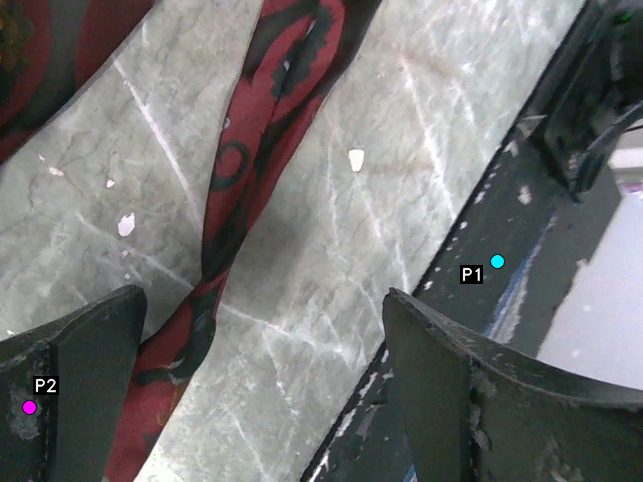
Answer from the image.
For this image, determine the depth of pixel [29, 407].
Looks like 75 millimetres.
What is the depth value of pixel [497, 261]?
Close to 268 millimetres.
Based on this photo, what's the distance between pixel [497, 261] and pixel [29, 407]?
I get 250 millimetres.
